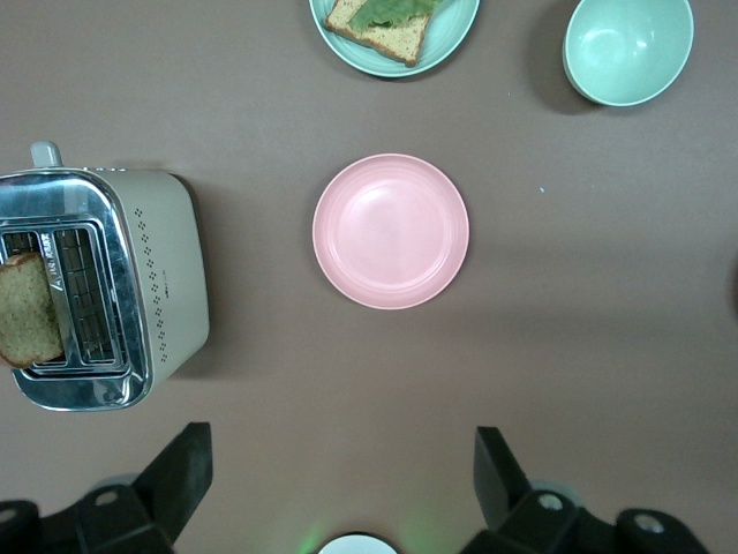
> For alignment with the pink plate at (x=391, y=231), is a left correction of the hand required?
no
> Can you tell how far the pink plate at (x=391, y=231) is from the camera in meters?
0.587
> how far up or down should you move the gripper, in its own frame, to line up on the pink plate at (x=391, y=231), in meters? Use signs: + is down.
-0.091
